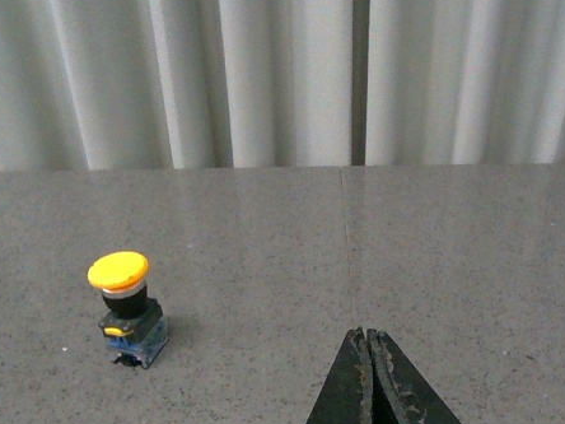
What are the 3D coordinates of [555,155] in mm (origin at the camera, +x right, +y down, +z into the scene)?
(363, -74, 656)

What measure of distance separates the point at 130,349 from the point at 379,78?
0.448 meters

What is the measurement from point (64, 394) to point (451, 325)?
0.281 m

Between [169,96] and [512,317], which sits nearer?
[512,317]

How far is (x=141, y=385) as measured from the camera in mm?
344

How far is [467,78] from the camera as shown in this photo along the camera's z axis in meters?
0.625

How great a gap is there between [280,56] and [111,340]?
0.428 m

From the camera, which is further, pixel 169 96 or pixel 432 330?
pixel 169 96

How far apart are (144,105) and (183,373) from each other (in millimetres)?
455

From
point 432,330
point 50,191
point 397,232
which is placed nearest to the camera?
point 432,330

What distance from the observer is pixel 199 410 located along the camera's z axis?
1.059ft

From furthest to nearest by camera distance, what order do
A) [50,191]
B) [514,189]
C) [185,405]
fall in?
[50,191], [514,189], [185,405]

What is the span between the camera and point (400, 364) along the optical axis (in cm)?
8.4

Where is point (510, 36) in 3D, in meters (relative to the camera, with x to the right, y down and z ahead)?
(0.279, -0.214, 0.610)

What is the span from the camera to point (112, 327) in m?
0.341

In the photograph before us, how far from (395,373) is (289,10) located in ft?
1.998

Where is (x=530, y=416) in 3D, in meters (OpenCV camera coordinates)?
(0.154, 0.128, 0.302)

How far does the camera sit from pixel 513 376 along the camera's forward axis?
331 millimetres

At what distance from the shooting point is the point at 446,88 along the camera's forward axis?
646mm

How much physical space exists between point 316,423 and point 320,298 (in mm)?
352

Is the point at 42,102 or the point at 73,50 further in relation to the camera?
the point at 42,102

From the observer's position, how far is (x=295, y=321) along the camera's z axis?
1.292ft

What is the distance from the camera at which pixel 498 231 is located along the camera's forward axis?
1.644ft
